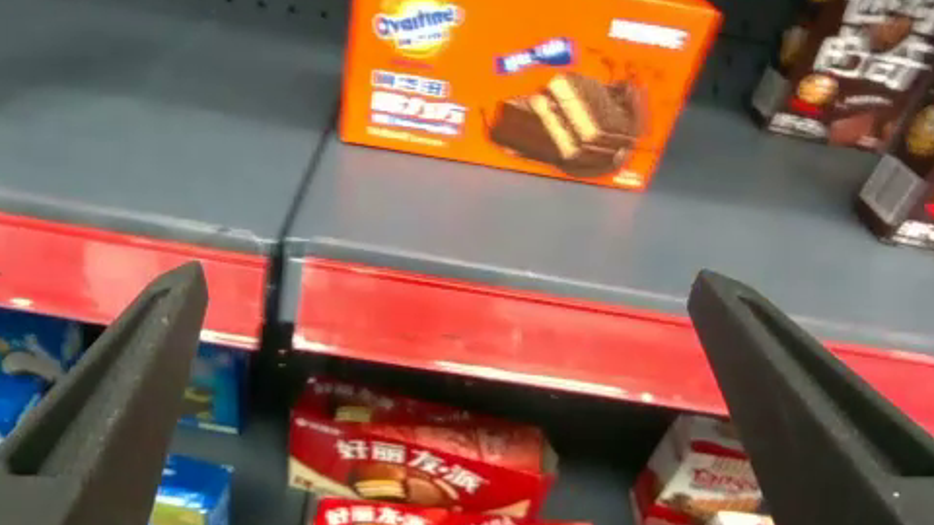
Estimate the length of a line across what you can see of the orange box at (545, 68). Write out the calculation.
Actual span ~ 18.0 cm
Opposite edges: (350, 35), (687, 92)
Apparent span = sqrt((687 - 350)**2 + (92 - 35)**2) = 342 px
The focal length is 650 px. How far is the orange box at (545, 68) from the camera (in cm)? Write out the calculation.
Depth = focal length * actual span / apparent span = 650 * 18.0 / 342 = 34.2 cm
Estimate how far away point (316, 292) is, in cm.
27.8
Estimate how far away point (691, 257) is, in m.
0.33
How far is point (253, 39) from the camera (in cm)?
48.5
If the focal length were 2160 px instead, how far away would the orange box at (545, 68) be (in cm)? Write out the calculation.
Depth = focal length * actual span / apparent span = 2160 * 18.0 / 342 = 113.7 cm
